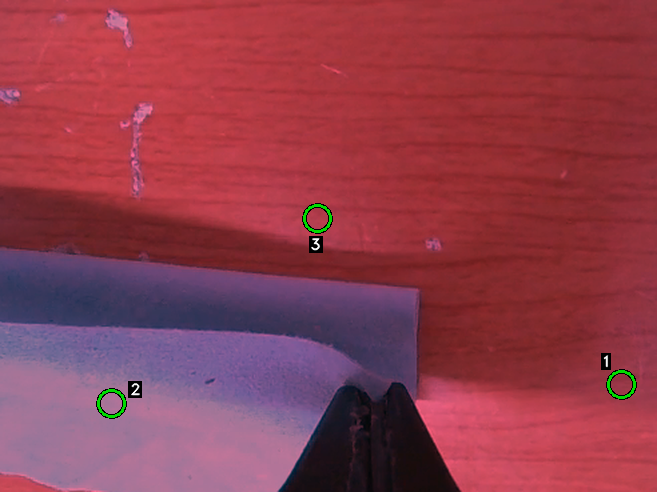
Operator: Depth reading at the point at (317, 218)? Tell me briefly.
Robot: Somewhere near 0.104 meters.
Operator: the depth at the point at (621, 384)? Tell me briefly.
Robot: Looks like 0.096 meters.
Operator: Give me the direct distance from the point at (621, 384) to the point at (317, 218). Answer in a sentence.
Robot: They're about 0.066 meters apart.
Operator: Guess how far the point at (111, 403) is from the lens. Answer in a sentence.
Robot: The point at (111, 403) sits about 0.122 meters away.
